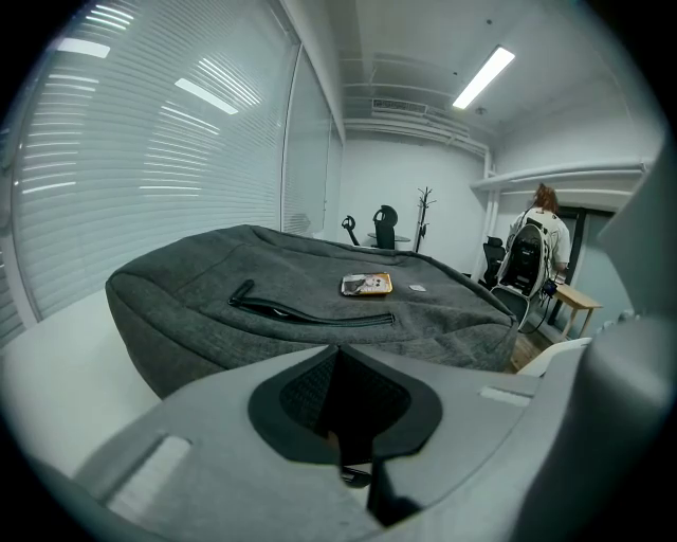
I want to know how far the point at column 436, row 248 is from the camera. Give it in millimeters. 3046 millimeters.
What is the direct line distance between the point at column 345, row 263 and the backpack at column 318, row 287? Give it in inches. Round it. 4 inches.
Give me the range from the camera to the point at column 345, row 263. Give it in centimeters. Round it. 30 centimeters.
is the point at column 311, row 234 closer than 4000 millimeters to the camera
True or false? True.
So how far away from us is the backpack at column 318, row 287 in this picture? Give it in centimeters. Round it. 22 centimeters.
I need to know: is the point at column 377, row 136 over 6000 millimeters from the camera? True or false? False.
